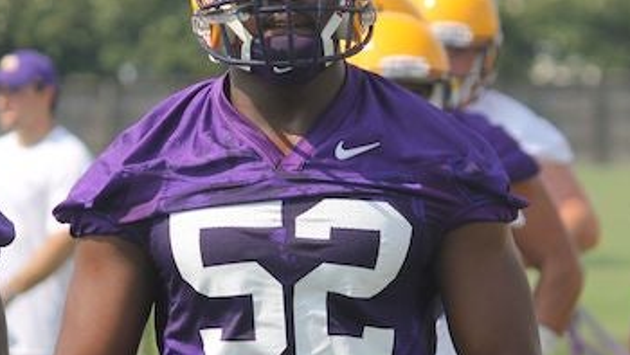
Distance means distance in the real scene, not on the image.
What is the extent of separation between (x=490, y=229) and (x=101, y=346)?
0.69m

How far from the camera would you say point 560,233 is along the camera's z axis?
45.3 ft

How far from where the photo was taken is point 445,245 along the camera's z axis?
7.39m

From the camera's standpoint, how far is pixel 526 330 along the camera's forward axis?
7429 mm

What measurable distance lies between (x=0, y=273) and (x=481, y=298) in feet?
41.3

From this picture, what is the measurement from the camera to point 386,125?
7484mm

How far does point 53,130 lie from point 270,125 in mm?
12977

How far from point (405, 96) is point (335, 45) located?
1.20 ft

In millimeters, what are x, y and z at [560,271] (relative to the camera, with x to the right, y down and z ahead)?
(783, 298, 13826)

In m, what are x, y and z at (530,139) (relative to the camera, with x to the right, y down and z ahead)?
(0.83, -0.15, 16.78)

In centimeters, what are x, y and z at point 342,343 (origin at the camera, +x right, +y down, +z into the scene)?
(5, 28, 723)

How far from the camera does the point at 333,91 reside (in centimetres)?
759

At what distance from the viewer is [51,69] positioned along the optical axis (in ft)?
69.3

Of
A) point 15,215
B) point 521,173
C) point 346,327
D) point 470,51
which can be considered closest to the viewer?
point 346,327

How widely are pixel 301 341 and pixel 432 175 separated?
373 millimetres

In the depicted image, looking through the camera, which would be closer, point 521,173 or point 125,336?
point 125,336

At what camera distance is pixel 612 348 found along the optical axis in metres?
25.7

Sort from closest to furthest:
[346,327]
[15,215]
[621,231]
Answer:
[346,327]
[15,215]
[621,231]

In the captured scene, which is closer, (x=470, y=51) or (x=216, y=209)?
(x=216, y=209)

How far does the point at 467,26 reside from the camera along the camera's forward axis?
16.5m

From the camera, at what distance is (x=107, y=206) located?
7.37 m

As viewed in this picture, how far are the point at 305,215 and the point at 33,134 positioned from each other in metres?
13.1

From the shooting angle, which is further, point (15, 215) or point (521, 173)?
point (15, 215)
